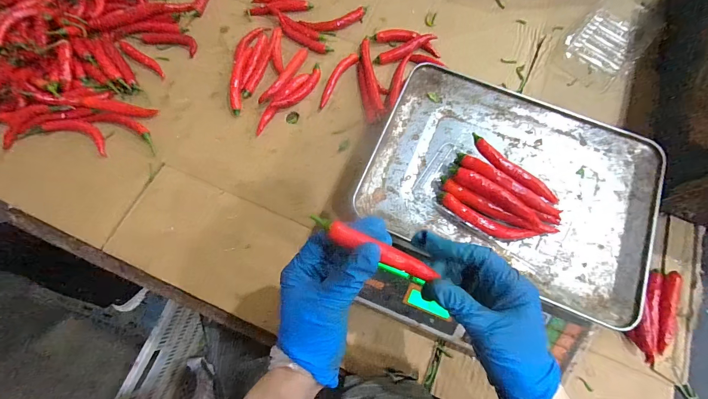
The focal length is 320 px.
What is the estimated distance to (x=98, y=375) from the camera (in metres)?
1.24

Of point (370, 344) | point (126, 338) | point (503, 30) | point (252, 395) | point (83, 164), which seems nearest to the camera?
point (252, 395)

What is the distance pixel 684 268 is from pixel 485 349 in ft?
1.39

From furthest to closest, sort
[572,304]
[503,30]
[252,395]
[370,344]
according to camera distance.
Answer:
1. [503,30]
2. [370,344]
3. [572,304]
4. [252,395]

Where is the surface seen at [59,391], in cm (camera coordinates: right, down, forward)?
(-118.1, 77.2, 126.6)

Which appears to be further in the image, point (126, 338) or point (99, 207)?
point (126, 338)

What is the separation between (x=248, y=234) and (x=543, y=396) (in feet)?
1.27

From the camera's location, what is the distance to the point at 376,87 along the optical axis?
0.52 m

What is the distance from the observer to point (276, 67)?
1.787 feet

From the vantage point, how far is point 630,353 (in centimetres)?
41.9

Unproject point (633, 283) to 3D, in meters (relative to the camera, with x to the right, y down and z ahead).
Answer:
(0.305, 0.092, 0.344)

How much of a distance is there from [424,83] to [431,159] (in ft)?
0.36

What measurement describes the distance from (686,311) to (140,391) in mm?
1326

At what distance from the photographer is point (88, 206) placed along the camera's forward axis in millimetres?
456

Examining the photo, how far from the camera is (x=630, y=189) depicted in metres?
0.39

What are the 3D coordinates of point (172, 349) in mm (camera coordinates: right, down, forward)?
(-604, 498, 1049)

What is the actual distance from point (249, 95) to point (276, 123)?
2.58 inches

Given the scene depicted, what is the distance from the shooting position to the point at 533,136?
409mm

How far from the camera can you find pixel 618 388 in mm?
409

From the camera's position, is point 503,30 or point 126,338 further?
point 126,338

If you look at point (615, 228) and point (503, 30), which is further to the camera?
point (503, 30)

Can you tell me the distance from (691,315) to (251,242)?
2.031ft

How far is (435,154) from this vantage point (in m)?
0.40
